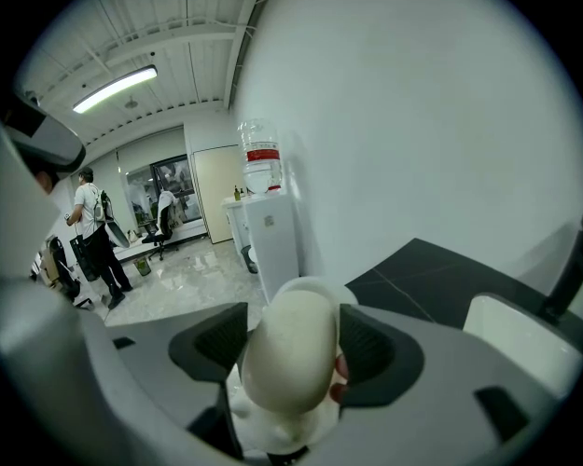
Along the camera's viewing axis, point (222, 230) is 95.4in out.
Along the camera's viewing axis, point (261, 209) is 29.0in out.
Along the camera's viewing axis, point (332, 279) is 29.0in out.
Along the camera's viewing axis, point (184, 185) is 99.9in out.
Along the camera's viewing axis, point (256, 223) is 29.5in out.
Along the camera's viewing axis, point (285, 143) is 31.0in out.
